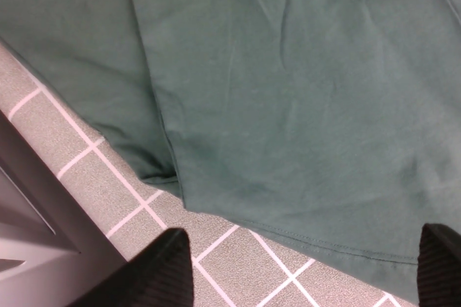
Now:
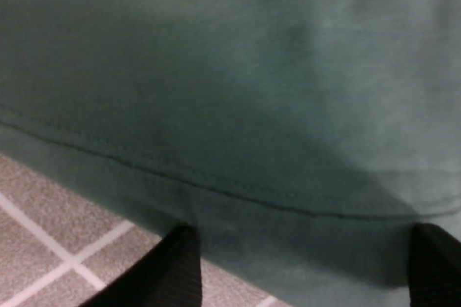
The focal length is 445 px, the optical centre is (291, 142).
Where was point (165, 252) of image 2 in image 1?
on the gripper
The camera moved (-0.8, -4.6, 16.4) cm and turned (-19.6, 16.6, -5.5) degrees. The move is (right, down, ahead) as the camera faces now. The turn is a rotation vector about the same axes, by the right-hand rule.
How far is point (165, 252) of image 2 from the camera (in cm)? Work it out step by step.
Match in image 1: it moves with the camera, so can't triangulate
Depth by eye ≈ 9.8 cm
